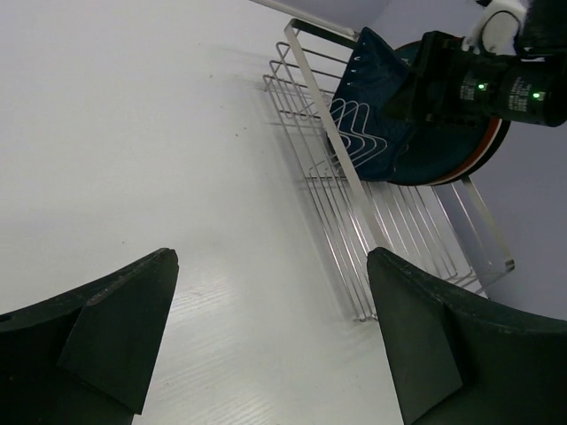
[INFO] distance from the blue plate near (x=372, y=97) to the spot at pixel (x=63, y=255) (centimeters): 42.1
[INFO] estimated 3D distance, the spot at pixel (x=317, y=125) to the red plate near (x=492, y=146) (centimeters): 25.5
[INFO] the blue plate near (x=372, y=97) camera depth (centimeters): 49.0
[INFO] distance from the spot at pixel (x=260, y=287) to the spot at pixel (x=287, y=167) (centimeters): 18.2
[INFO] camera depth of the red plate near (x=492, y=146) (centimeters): 47.0
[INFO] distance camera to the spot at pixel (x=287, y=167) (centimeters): 47.8
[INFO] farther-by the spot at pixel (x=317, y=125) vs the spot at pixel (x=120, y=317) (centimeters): 46.4
